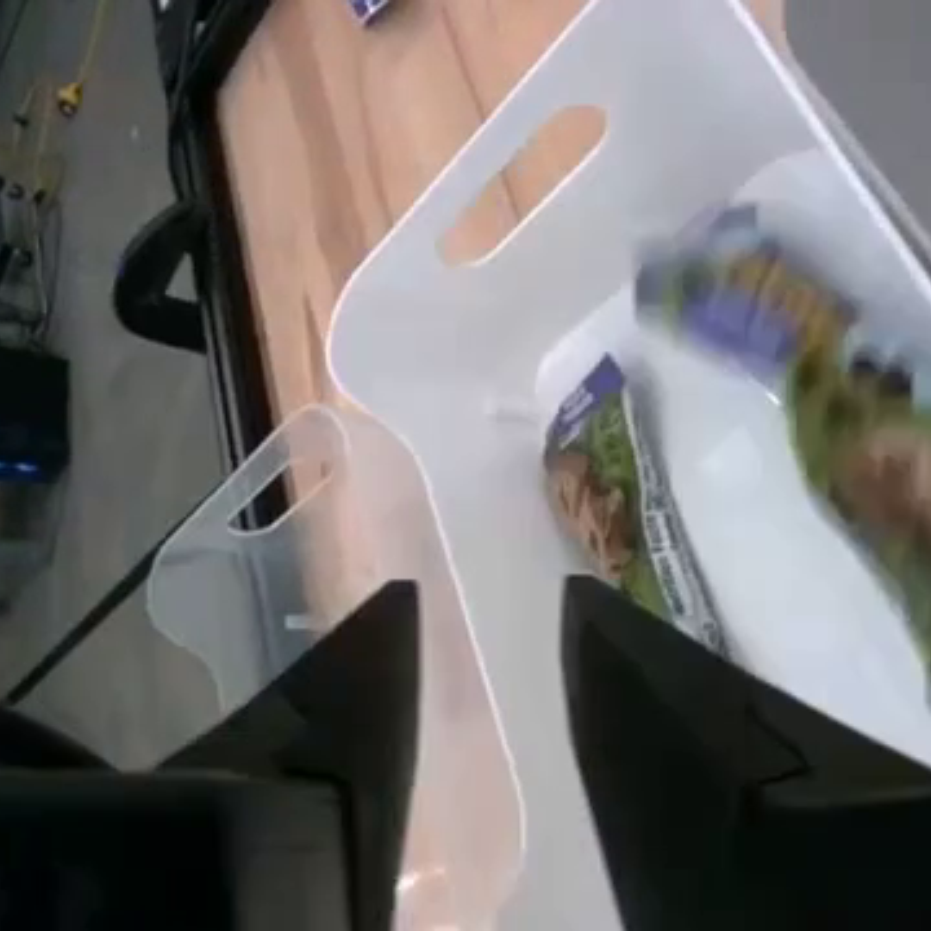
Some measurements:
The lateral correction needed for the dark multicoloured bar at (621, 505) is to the right.
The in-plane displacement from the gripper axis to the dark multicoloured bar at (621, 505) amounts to 1.8 in right and 1.3 in down.
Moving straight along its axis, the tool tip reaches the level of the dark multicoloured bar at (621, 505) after 4.8 in.
